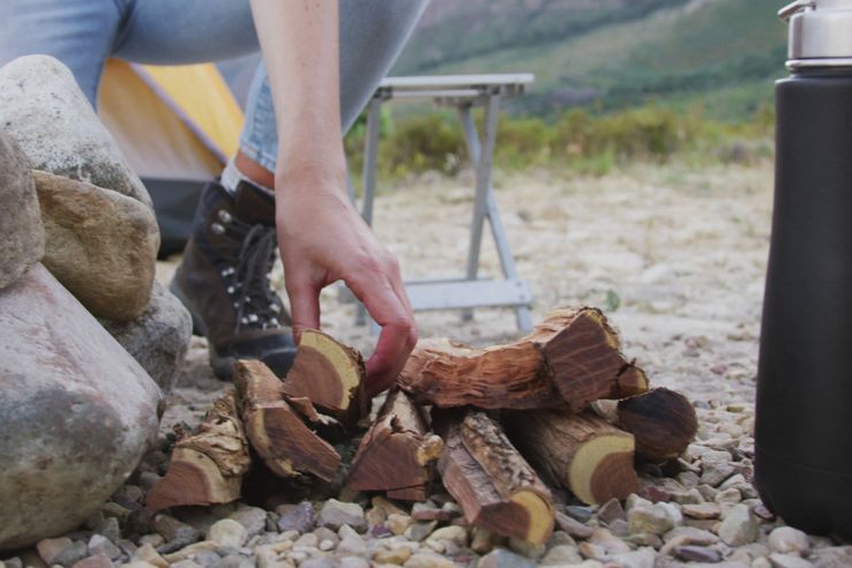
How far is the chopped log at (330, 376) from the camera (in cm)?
72.3
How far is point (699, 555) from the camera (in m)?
0.610
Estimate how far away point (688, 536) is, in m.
0.626
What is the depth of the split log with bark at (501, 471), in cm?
62.3
